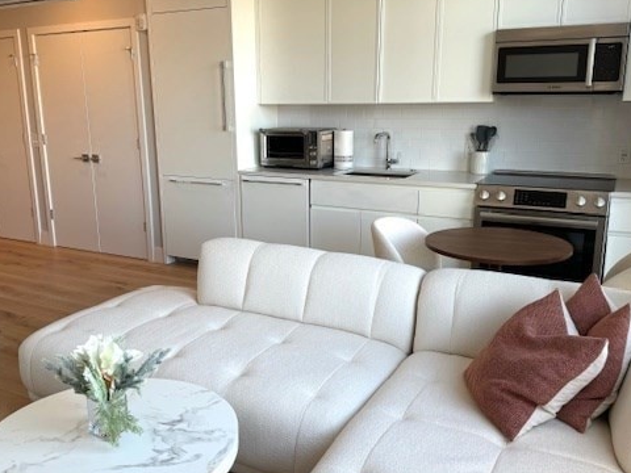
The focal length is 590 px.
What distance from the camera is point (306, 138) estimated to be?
4586 mm

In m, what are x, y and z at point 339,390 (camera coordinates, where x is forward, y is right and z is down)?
(2.08, 0.08, 0.54)

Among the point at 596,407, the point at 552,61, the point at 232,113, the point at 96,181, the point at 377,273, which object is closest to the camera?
the point at 596,407

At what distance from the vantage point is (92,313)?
282cm

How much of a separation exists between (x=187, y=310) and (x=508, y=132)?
9.17 feet

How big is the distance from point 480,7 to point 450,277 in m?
2.36

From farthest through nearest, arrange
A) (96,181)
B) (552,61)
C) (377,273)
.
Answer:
(96,181) > (552,61) > (377,273)

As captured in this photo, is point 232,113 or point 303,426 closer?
point 303,426

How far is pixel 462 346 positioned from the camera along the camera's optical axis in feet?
7.63

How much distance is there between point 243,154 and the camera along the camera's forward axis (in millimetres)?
4788

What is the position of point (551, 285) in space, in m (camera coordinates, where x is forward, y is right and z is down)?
(2.28, 0.89, 0.19)

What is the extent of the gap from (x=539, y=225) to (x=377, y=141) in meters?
1.56

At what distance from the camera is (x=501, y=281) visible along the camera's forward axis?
2.35 m

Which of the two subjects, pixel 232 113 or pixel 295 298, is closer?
pixel 295 298

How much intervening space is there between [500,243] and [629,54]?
1610mm

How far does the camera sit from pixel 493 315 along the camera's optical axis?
7.53 feet

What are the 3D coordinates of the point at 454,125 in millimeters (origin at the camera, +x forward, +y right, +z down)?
(4551, 1056, -848)

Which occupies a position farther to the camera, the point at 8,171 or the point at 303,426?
the point at 8,171

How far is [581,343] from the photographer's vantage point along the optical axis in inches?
70.5

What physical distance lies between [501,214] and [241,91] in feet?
7.21

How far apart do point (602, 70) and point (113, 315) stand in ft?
10.5

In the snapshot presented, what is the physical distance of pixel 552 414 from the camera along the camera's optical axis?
1834 millimetres

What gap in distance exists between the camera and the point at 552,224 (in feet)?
12.2
